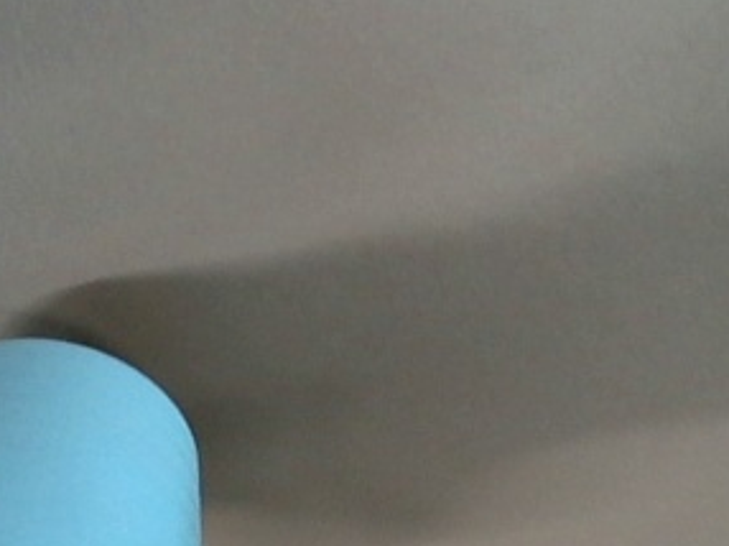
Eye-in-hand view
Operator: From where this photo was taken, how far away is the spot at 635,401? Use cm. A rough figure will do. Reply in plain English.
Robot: It's 21 cm away.
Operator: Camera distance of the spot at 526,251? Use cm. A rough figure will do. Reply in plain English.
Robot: The spot at 526,251 sits about 19 cm away.
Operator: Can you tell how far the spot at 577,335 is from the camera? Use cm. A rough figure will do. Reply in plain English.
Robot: About 20 cm from the camera.
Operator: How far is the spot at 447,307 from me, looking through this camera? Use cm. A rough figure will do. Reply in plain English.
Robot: That's 19 cm.
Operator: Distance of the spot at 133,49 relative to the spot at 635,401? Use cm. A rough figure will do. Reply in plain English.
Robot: Close to 12 cm.
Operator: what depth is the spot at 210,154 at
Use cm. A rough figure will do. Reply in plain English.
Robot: About 18 cm from the camera.
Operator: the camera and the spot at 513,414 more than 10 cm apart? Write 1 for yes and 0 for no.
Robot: 1
